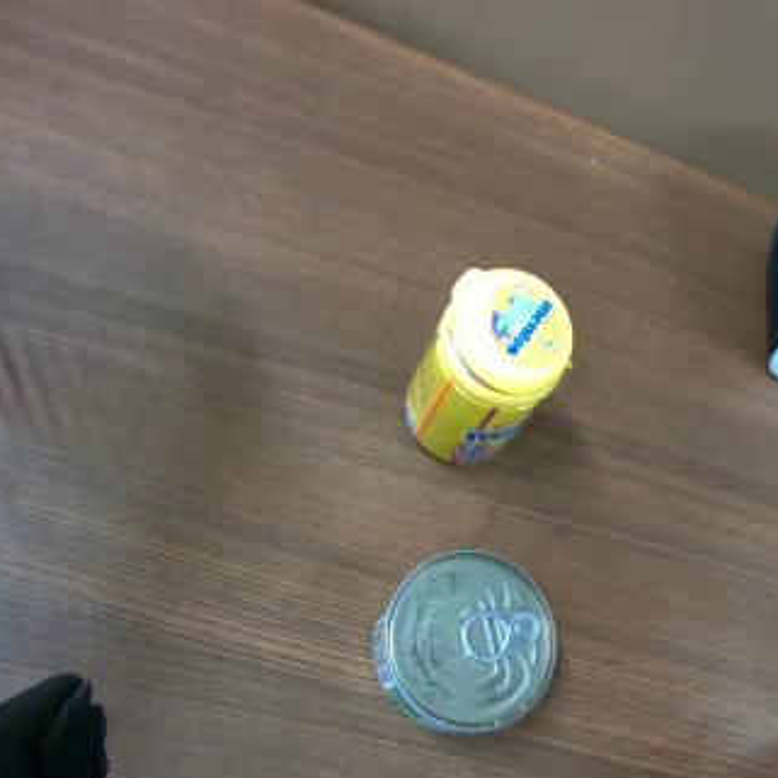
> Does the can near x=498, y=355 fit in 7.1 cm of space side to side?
yes
